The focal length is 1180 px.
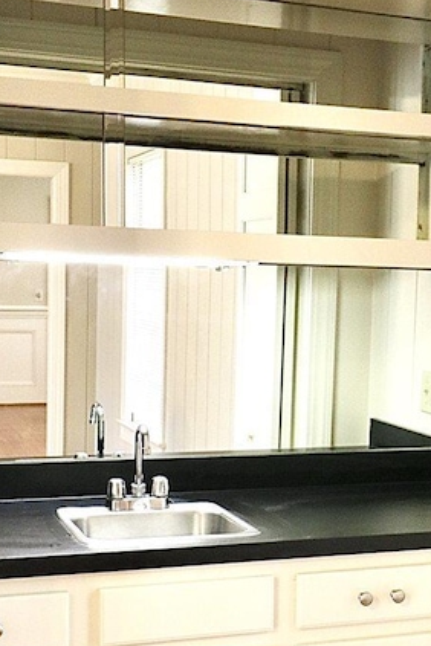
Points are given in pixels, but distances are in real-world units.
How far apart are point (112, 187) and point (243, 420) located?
679 millimetres

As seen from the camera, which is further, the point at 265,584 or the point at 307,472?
the point at 307,472

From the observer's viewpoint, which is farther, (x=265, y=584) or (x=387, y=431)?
(x=387, y=431)

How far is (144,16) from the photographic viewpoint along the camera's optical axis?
2840 mm

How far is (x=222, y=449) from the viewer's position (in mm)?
2985

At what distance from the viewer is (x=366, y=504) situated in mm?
2820

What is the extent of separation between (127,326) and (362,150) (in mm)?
748

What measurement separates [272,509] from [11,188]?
3.08 ft

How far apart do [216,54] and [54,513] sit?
116cm

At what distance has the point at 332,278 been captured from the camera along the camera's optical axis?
3055 mm

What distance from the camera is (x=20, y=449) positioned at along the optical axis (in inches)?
111

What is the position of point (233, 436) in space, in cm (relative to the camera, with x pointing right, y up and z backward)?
(4, -29, -301)

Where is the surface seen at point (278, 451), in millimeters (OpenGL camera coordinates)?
(163, -330, -3017)

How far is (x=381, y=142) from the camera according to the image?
3034 mm

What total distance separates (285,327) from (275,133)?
481 millimetres

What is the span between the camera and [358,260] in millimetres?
2693

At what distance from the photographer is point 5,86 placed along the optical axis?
2395 millimetres

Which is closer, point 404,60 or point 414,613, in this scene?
point 414,613

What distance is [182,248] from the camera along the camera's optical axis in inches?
101

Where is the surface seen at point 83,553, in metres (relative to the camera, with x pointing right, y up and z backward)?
(-0.25, -0.44, -2.25)

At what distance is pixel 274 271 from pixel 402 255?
0.42m
